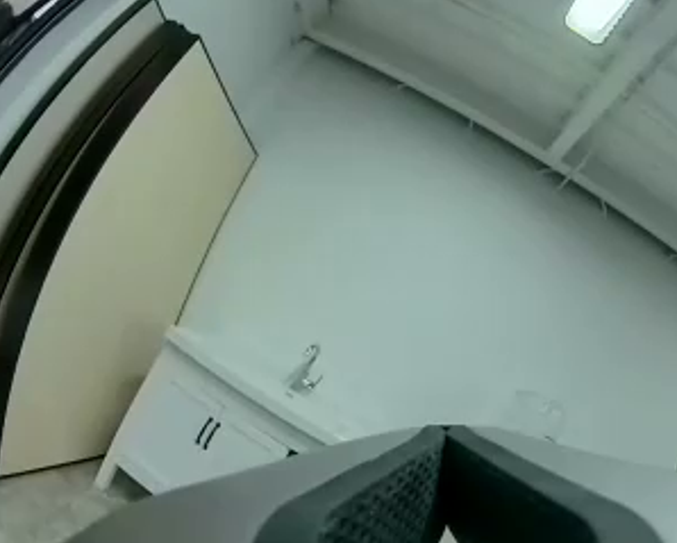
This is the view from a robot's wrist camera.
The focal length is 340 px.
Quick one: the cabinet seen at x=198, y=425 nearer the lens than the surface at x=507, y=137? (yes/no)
Yes.
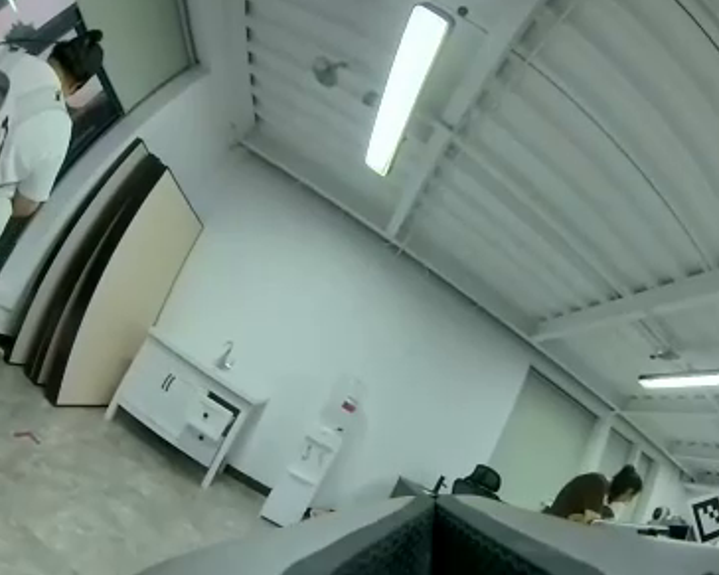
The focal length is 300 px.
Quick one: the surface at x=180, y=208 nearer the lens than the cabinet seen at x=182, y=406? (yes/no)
No.
